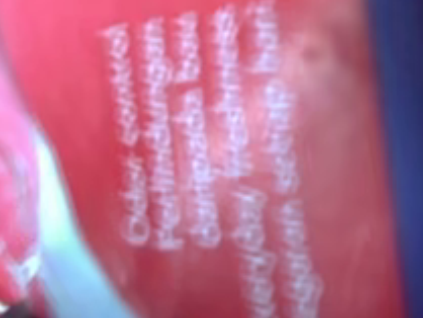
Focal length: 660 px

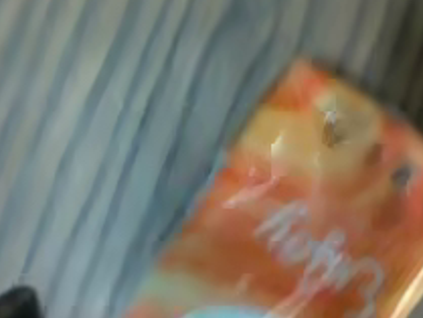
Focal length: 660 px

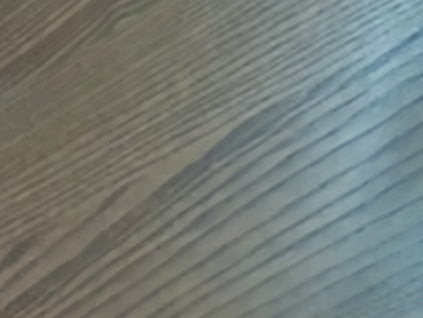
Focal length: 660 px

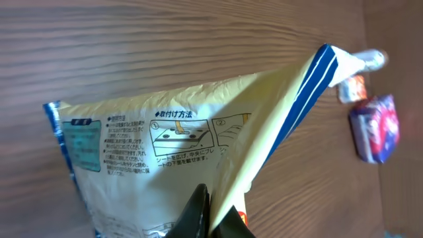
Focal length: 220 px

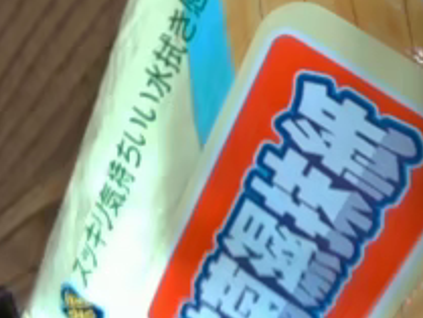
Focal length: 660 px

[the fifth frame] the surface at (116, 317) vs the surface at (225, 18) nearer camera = the surface at (225, 18)
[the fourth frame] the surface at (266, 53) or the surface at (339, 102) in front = the surface at (266, 53)
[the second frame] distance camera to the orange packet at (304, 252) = 13.4cm
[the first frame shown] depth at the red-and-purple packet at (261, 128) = 6.6cm
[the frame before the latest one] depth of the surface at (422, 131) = 50.6cm
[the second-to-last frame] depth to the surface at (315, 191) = 41.1cm
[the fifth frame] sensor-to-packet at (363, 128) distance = 12.5cm
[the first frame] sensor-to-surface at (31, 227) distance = 8.5cm
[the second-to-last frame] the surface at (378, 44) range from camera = 54.4cm
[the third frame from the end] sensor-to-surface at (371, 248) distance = 32.2cm
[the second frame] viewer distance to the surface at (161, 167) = 16.6cm
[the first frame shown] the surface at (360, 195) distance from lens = 6.3cm
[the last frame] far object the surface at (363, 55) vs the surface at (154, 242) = the surface at (154, 242)
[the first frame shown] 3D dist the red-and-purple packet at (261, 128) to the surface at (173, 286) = 2.1cm
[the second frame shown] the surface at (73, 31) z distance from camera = 16.7cm
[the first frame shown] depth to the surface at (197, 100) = 6.9cm
